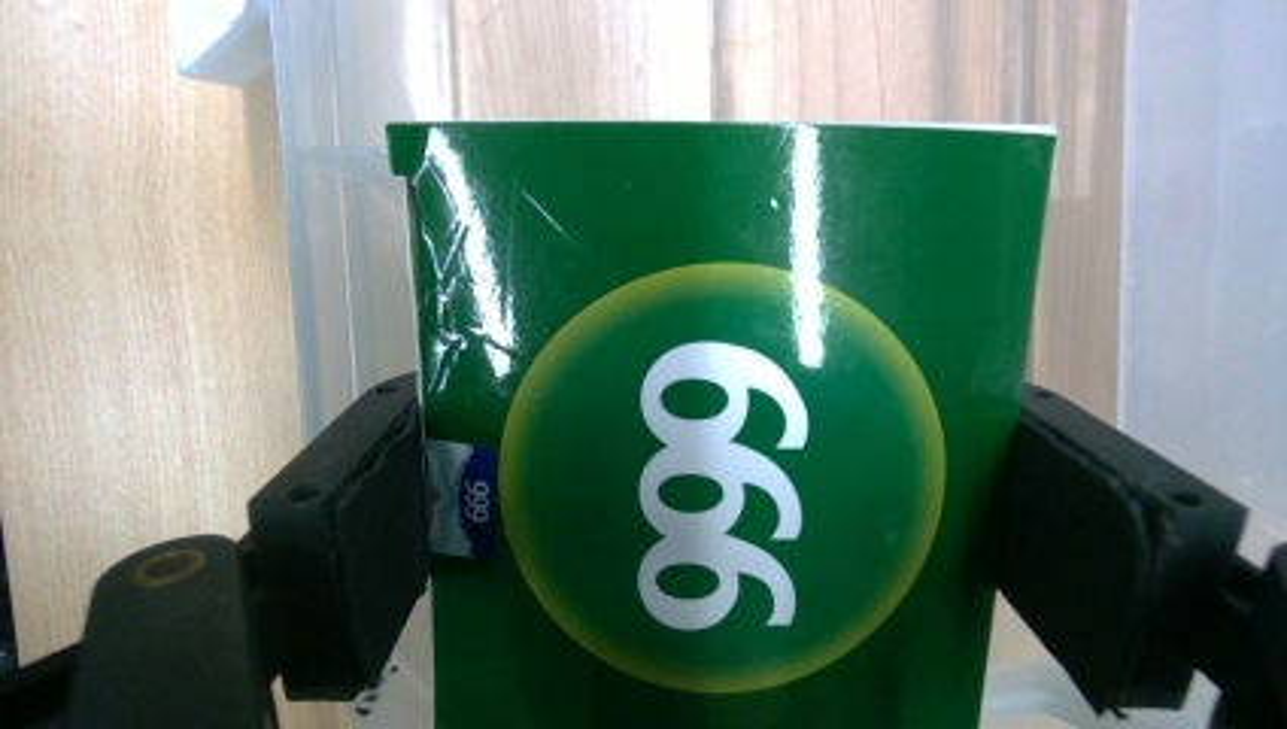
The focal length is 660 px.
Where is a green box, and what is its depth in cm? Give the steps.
Pixel: (730, 441)
Endpoints: (426, 425), (1012, 425)
Apparent size = 1012 - 426 = 586 px
Physical size ~ 7.2 cm
Distance from the camera = focal length * physical size / apparent size = 660 * 7.2 / 586 = 8.1 cm
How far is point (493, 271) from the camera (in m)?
0.076
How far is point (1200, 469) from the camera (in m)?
0.215
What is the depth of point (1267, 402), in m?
0.215
